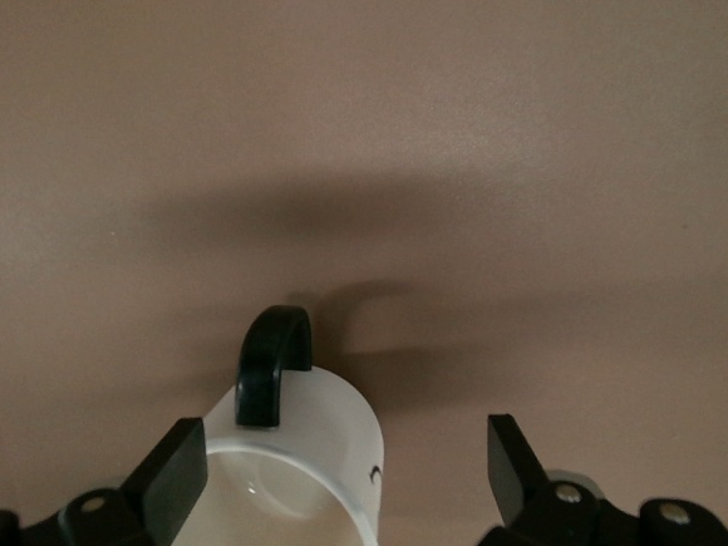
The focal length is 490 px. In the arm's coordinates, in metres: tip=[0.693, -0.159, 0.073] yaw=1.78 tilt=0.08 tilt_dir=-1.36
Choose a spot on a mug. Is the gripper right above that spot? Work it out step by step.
Mug: pixel (333, 414)
Spot straight below the gripper: (369, 345)
Error right in the picture ~ -0.013 m
Error up in the picture ~ -0.017 m
Picture right, in the arm's axes = (cos(yaw), sin(yaw)) = (cos(1.78), sin(1.78)) = (-0.208, 0.978)
Picture up, in the arm's axes = (-sin(yaw), cos(yaw)) = (-0.978, -0.208)
Move = error right * picture right + error up * picture up = -0.013 * (-0.208, 0.978) + (-0.017) * (-0.978, -0.208) = (0.019, -0.009) m
Goal = tip + move = (0.693, -0.159) + (0.019, -0.009) = (0.712, -0.168) m
Length of the move = sqrt(0.019**2 + (-0.009)**2) = 0.021 m
Lined up (within 0.02 m)? 0.021 >= 0.02, so no
